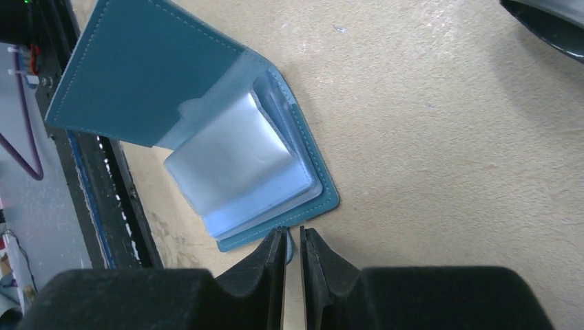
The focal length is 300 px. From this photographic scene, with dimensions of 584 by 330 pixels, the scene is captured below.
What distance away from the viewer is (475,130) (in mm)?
114

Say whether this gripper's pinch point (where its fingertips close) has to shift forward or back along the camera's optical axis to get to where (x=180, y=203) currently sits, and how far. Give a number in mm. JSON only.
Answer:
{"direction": "forward", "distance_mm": 93}

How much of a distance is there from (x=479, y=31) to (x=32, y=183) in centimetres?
60.3

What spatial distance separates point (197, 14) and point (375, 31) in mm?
129

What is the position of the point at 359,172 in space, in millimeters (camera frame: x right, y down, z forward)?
(30, 2, 144)

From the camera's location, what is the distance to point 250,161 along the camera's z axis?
155 mm

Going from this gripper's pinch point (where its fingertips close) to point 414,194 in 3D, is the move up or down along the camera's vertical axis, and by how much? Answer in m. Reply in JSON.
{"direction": "up", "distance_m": 0.025}

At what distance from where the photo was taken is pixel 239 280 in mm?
78

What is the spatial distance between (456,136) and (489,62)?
29 millimetres

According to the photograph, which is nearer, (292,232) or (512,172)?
(512,172)

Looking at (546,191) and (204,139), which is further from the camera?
(204,139)

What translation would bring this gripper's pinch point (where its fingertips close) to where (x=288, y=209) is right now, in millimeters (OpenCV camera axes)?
(-2, -14, 13)

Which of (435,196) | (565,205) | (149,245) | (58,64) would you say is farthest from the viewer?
(58,64)

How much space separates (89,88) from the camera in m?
0.14

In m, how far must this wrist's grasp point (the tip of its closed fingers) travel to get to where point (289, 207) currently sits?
0.02

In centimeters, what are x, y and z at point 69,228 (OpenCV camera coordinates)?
(-29.9, 7.9, 38.7)

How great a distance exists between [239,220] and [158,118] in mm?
74

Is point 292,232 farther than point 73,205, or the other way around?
point 73,205

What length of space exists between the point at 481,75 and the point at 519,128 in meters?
0.02

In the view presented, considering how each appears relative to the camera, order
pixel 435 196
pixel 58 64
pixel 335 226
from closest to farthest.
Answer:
1. pixel 435 196
2. pixel 335 226
3. pixel 58 64

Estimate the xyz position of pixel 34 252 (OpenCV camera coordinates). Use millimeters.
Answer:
(-449, 145, 505)

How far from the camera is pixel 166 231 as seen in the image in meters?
0.26

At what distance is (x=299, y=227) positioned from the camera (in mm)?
166

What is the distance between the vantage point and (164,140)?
0.600 feet

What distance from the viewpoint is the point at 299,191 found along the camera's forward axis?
5.88 inches

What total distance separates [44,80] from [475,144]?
47.0 cm

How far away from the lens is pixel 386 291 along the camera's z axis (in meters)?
0.03
